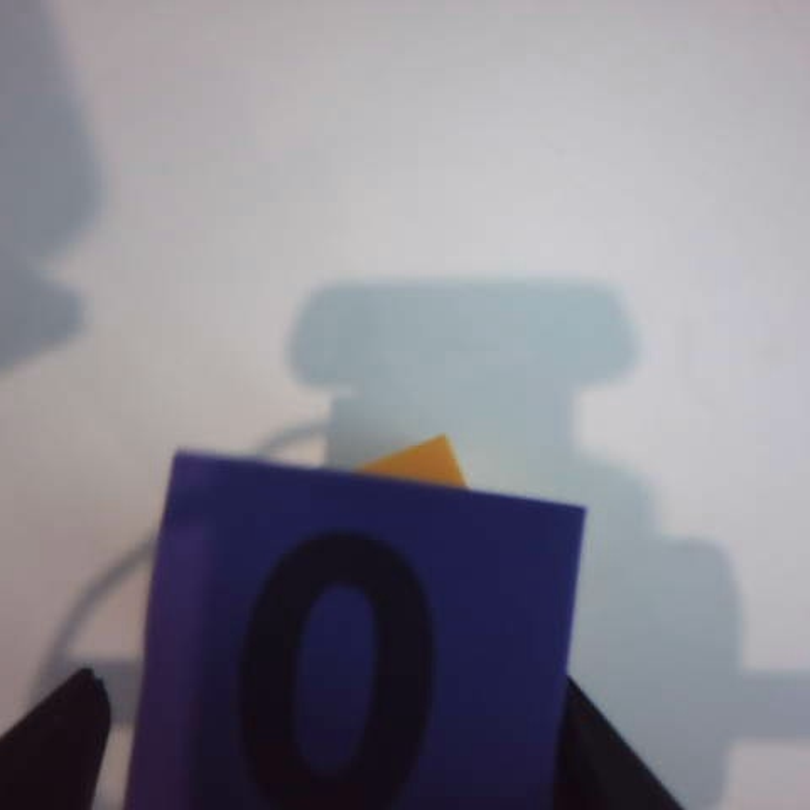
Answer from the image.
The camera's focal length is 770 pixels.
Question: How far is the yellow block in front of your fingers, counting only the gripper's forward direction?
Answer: Something like 0.053 metres.

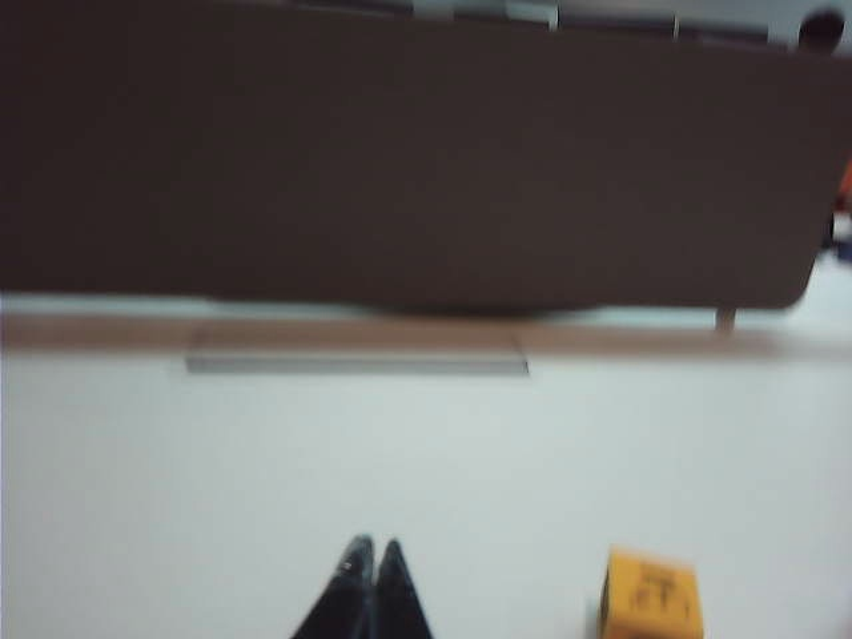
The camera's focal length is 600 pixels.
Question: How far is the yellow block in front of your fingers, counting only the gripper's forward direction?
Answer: Something like 0.160 metres.

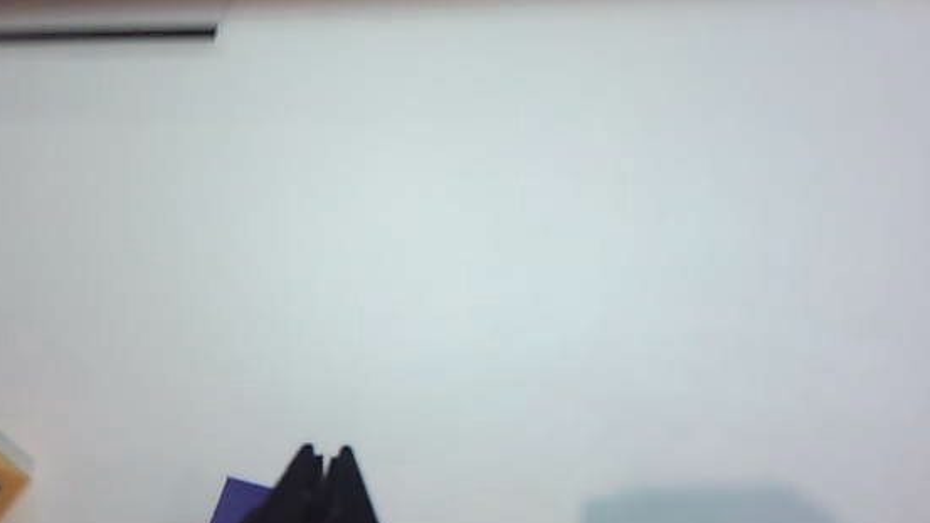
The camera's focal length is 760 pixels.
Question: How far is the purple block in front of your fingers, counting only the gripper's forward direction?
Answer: Something like 0.148 metres.

